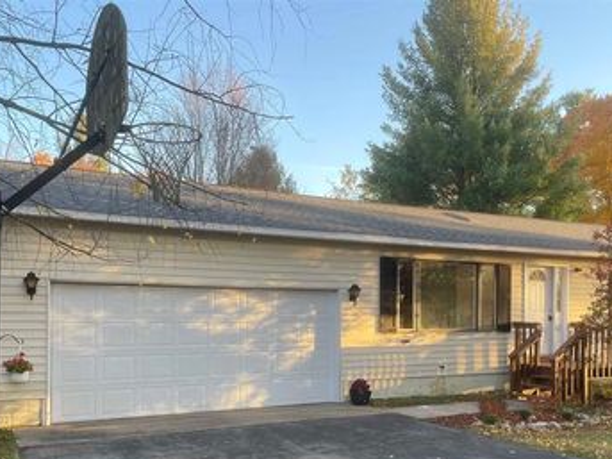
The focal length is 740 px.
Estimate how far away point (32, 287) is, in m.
9.35
